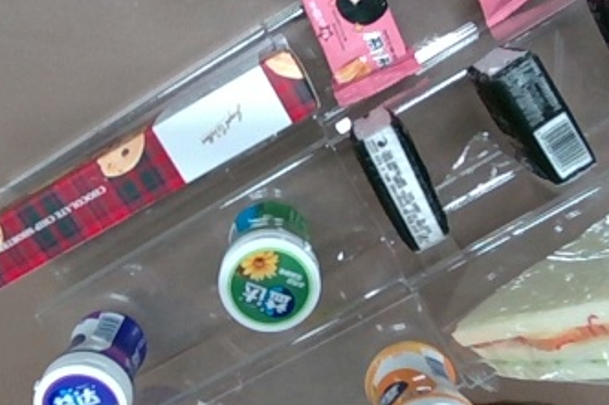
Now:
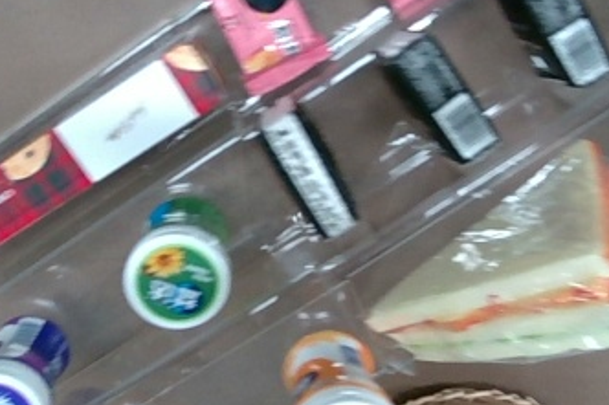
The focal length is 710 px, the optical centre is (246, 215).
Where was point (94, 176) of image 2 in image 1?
[186, 177]
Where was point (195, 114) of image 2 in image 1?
[290, 121]
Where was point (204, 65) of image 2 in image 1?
[301, 72]
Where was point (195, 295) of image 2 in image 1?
[285, 300]
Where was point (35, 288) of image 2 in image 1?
[114, 284]
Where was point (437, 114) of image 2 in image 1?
[537, 132]
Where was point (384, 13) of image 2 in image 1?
[472, 30]
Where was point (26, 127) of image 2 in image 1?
[111, 125]
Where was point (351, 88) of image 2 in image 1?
[436, 103]
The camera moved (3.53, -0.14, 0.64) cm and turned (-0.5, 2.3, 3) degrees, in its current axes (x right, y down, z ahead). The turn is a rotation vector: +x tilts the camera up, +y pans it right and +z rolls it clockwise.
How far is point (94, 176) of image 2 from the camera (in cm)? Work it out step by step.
In image 1: (186, 177)
Lens distortion: small
Corrected for the turn = (186, 177) rotated by (0.5, -2.3, -3) degrees = (155, 175)
Disparity in x = 155 - 94 = 61 px
Pixels from centre = 155 - 246 = -91 px
Depth = (focal length · move right - pixels from centre · move ahead) / disparity = (710 · 3.53 - (-91) · 0.64) / 61 = (2506.3 - (-58.24)) / 61 = 2564.54 / 61 = 42.0 cm
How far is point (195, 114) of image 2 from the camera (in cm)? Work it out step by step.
In image 1: (290, 121)
Lens distortion: small
Corrected for the turn = (290, 121) rotated by (0.5, -2.3, -3) degrees = (256, 113)
Disparity in x = 256 - 195 = 61 px
Pixels from centre = 256 - 246 = 10 px
Depth = (focal length · move right - pixels from centre · move ahead) / disparity = (710 · 3.53 - 10 · 0.64) / 61 = (2506.3 - 6.4) / 61 = 2499.9 / 61 = 41.0 cm
